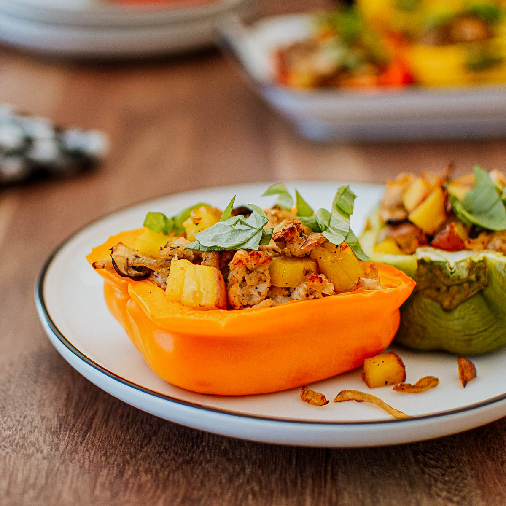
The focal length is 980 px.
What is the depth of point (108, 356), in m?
0.320
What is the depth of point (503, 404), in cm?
28.1
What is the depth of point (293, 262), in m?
0.307
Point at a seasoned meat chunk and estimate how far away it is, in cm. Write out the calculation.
Position in the image: (248, 278)
Endpoints: (239, 308), (254, 250)
Size in pixels = √((254 - 239)² + (308 - 250)²) = 60 px
Real size ≈ 1.9 cm
Depth = focal length · real size / size in pixels = 980 · 1.9 / 60 = 31.0 cm
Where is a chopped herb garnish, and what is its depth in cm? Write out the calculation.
Position in the image: (168, 222)
Endpoints: (144, 226), (208, 204)
Size in pixels = √((208 - 144)² + (226 - 204)²) = 68 px
Real size ≈ 2.3 cm
Depth = focal length · real size / size in pixels = 980 · 2.3 / 68 = 33.1 cm
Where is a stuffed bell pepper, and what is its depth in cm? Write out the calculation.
Position in the image: (251, 295)
Endpoints: (104, 287), (403, 300)
Size in pixels = √((403 - 104)² + (300 - 287)²) = 299 px
Real size ≈ 9.4 cm
Depth = focal length · real size / size in pixels = 980 · 9.4 / 299 = 30.8 cm
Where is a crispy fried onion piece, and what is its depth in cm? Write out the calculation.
Position in the image: (370, 400)
Endpoints: (339, 392), (410, 416)
Size in pixels = √((410 - 339)² + (416 - 392)²) = 75 px
Real size ≈ 2.3 cm
Depth = focal length · real size / size in pixels = 980 · 2.3 / 75 = 30.1 cm
